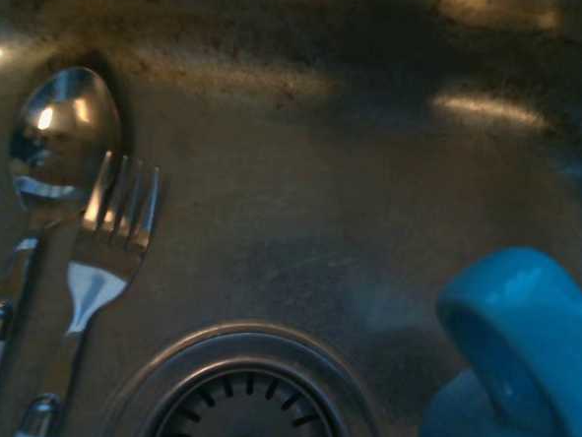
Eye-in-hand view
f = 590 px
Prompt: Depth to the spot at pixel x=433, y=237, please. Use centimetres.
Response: approx. 26.5 cm

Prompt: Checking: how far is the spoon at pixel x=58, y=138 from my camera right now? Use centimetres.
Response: approx. 25.0 cm

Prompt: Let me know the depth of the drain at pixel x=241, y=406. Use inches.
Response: approx. 9.8 in

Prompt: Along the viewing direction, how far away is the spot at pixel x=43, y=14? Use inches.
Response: approx. 10.2 in

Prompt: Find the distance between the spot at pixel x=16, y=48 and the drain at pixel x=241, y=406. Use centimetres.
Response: approx. 18.1 cm

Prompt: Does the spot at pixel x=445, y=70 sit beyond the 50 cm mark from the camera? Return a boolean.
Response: false

